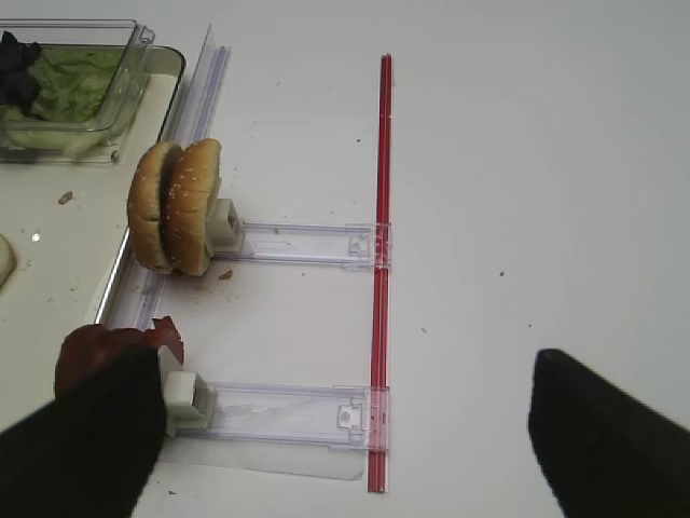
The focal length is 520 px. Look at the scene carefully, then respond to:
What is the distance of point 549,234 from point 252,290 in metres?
0.229

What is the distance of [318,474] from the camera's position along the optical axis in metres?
0.312

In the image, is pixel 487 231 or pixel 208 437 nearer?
pixel 208 437

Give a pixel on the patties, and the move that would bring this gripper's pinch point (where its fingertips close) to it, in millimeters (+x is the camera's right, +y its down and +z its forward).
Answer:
(98, 348), offset (-136, 24, 170)

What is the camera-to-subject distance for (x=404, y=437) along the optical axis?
323mm

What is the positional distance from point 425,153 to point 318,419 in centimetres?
24.0

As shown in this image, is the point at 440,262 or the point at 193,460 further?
the point at 440,262

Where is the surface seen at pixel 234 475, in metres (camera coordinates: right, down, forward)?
(-0.067, 0.137, 0.311)

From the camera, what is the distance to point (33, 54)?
0.491 m

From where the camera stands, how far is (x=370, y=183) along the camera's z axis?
435 mm

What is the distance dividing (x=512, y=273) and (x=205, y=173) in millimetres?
228

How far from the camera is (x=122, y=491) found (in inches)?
3.96

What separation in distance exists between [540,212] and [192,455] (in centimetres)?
30.6

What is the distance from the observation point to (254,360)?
0.350 metres

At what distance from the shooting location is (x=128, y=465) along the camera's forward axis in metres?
0.103

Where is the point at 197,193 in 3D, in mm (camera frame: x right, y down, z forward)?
(-92, -30, 323)

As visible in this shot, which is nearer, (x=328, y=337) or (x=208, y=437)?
(x=208, y=437)

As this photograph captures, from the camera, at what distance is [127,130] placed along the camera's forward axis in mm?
469
